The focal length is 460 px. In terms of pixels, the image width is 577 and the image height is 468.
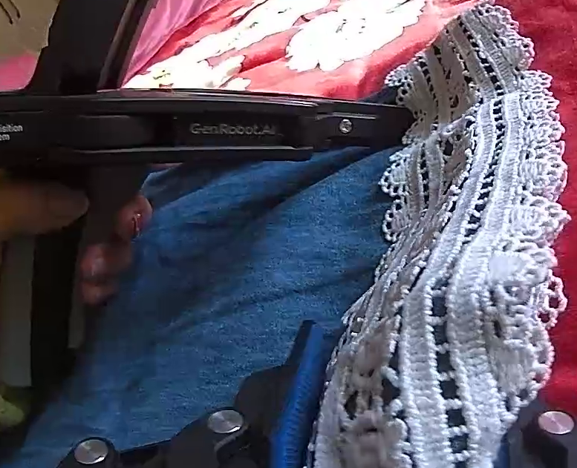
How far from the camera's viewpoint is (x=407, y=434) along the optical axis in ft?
0.23

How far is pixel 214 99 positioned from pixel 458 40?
3.73 inches

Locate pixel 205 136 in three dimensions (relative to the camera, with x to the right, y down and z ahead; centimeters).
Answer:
(-2.6, -2.9, 13.6)

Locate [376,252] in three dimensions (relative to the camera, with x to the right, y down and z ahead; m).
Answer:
(0.027, 0.006, 0.137)

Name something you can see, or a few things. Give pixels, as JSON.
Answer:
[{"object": "bunched lace hem", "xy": [454, 298]}]

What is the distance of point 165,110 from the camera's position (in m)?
0.13

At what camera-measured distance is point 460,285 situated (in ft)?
0.28

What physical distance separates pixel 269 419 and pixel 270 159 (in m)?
0.09

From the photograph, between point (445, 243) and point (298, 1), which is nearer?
point (445, 243)

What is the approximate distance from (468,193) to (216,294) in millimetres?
100

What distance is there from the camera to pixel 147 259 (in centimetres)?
21.0

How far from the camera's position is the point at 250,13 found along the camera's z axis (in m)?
0.50

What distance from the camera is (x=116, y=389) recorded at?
6.80 inches

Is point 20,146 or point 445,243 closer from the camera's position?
point 445,243

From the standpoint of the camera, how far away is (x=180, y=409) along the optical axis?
0.15m

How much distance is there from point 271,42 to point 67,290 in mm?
267

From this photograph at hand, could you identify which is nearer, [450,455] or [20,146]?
[450,455]

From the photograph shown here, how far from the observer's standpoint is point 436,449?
69mm
